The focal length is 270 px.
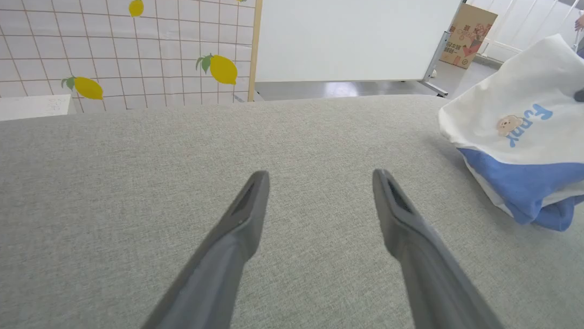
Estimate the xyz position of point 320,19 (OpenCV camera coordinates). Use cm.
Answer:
(11.0, -57.1, 101.0)

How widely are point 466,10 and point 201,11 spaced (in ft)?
8.32

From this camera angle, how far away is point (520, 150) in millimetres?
252

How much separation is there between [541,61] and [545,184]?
0.445 feet

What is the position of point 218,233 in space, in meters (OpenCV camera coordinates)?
(-0.022, 0.020, 0.080)

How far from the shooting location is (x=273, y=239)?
0.607 feet

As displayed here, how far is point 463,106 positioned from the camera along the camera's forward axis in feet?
1.01

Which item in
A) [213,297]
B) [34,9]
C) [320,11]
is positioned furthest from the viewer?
[320,11]

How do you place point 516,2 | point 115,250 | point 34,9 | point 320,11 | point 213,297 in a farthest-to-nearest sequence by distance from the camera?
point 516,2
point 320,11
point 34,9
point 115,250
point 213,297

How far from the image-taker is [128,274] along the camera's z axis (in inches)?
6.02

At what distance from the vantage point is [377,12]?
43.60 inches

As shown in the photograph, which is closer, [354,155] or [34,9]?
[354,155]

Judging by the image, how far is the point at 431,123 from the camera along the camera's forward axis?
1.333 ft

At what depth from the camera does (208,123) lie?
29.0cm

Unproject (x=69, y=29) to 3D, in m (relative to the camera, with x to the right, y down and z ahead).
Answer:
(-0.491, -0.296, 0.588)

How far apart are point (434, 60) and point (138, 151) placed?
5.509 ft

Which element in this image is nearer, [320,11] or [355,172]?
[355,172]

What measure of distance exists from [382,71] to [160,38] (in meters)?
1.06

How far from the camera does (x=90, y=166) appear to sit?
21.3cm

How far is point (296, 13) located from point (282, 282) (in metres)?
1.01

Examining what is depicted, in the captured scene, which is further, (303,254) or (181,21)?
(181,21)

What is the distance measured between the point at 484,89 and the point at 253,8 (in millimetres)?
647

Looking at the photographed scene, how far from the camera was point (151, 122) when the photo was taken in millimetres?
276
